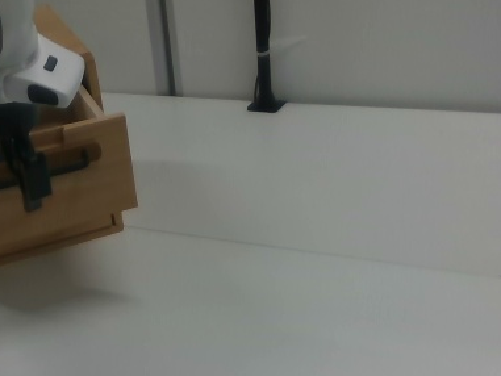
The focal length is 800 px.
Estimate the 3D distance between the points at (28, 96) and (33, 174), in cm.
10.3
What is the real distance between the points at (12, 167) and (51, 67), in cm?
14.2
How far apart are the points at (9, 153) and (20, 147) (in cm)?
2.5
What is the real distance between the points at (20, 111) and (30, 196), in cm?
10.1
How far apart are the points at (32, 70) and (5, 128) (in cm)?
8.4
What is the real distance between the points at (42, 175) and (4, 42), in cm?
17.0
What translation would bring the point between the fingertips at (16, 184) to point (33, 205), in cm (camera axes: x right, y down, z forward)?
2.8, 3.0, -4.3
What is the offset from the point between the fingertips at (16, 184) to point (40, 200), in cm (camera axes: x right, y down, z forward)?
3.5, 2.3, -4.3
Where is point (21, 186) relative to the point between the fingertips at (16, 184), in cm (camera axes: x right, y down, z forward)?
1.8, 0.9, -6.8
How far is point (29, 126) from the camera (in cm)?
88.0
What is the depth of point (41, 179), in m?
0.898
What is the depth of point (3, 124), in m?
0.859
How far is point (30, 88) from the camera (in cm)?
81.1
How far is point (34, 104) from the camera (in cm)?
86.9
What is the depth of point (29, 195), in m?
0.909
